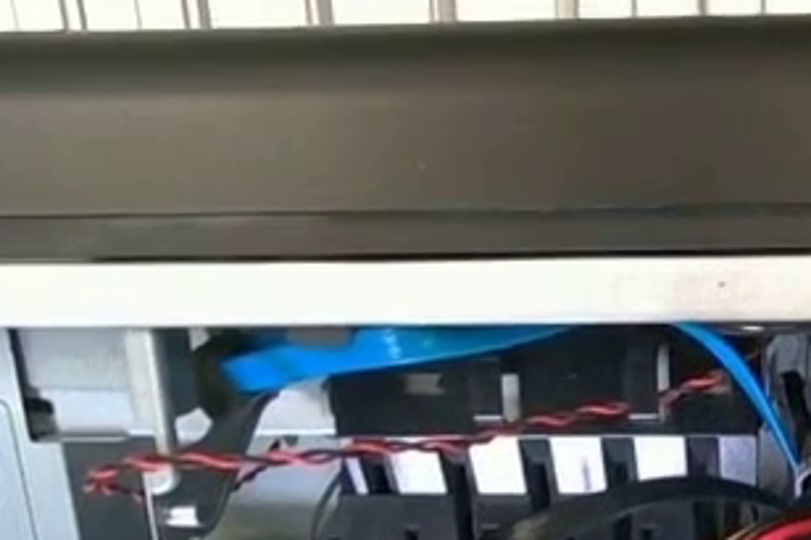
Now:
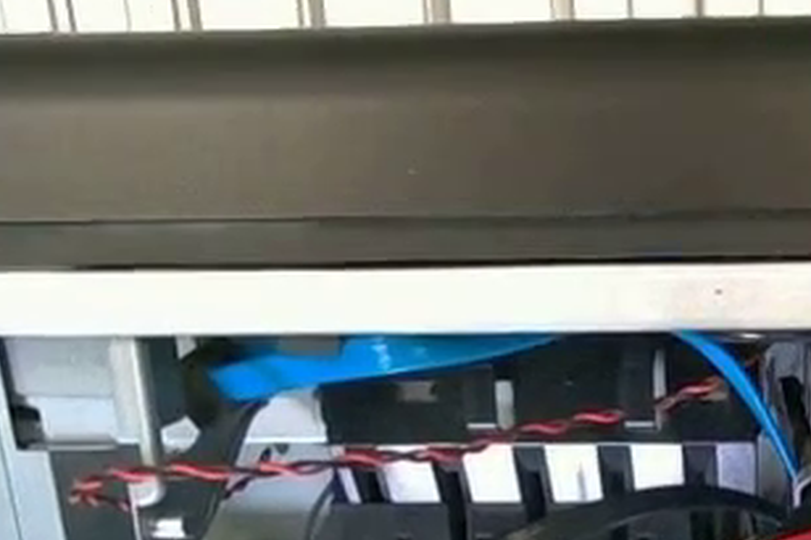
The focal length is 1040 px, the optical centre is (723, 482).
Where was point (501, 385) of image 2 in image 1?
[507, 378]
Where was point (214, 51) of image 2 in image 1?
[224, 48]
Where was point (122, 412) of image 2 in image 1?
[136, 403]
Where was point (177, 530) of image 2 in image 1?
[191, 518]
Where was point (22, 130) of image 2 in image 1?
[42, 125]
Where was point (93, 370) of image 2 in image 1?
[107, 362]
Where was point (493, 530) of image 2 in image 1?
[499, 521]
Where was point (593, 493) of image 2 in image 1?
[597, 485]
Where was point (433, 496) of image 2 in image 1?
[439, 487]
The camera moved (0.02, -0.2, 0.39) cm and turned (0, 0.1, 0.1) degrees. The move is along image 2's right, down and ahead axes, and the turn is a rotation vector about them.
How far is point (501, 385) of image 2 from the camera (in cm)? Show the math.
In image 1: (507, 378)
Lens distortion: small
With the camera's turn undone = (507, 378) rotated by (0, -0.1, -0.1) degrees = (505, 378)
Parallax in y = 378 - 385 = -7 px, too small to triangulate
Depth by eye: about 24.2 cm
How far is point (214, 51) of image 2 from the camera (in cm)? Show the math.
In image 1: (224, 48)
Lens distortion: small
With the camera's turn undone = (224, 48) rotated by (0, -0.1, -0.1) degrees = (221, 49)
Parallax in x = 221 - 214 = 7 px, too small to triangulate
Depth by eye: about 16.6 cm
